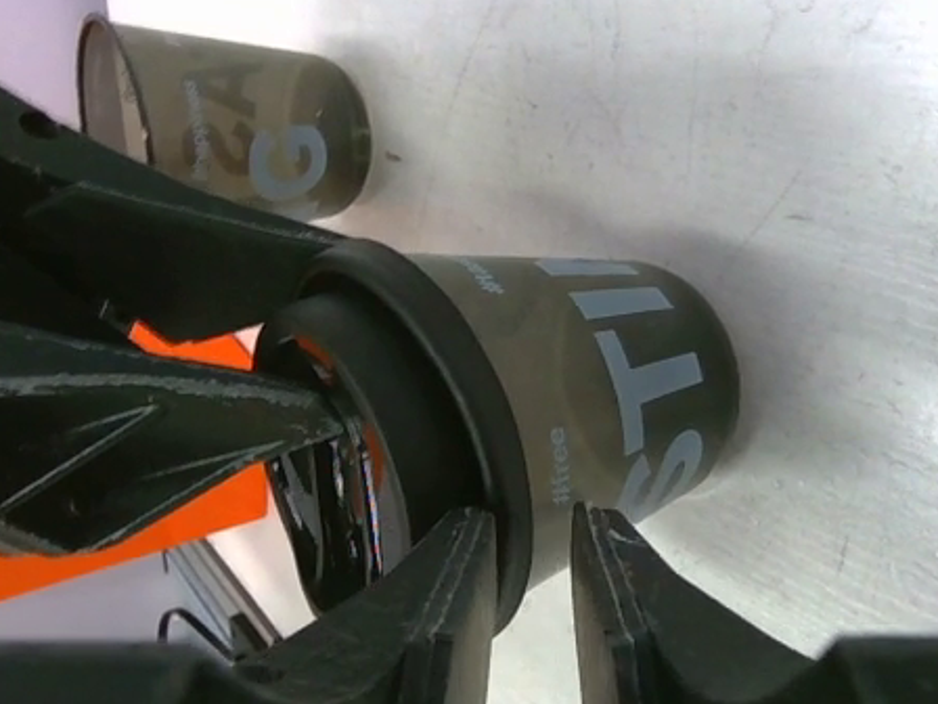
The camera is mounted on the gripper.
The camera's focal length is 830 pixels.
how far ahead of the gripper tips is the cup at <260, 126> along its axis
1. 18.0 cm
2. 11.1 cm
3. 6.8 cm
1.
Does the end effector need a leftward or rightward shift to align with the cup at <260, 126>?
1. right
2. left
2.
